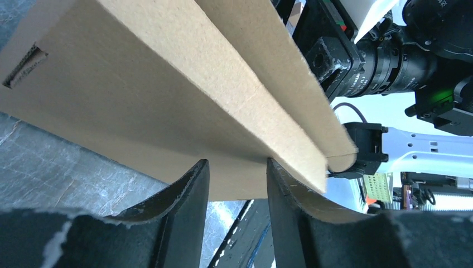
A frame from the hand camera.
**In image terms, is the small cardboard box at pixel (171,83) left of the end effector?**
yes

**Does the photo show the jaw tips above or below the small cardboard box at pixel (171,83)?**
below

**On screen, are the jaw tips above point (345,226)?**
yes

